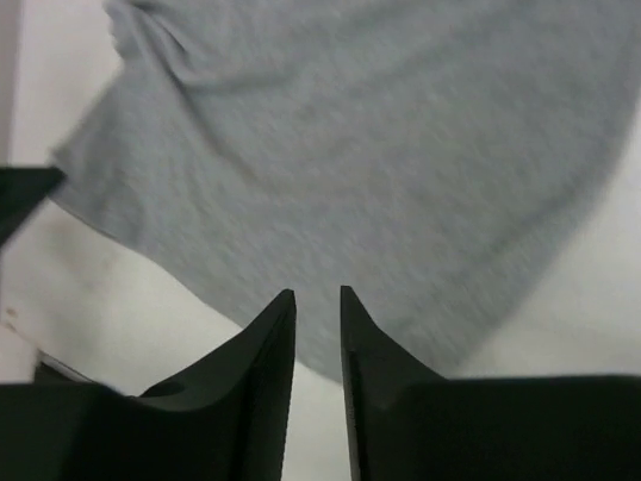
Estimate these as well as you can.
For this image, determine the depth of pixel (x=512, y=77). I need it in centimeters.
Roughly 21.6cm
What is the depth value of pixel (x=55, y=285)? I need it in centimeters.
Roughly 51.4cm
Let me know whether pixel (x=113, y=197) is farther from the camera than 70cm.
No
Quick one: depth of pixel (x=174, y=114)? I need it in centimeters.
Roughly 38.4cm
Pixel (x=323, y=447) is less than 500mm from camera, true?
Yes
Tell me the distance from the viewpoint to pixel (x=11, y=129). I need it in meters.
Roughly 0.620m
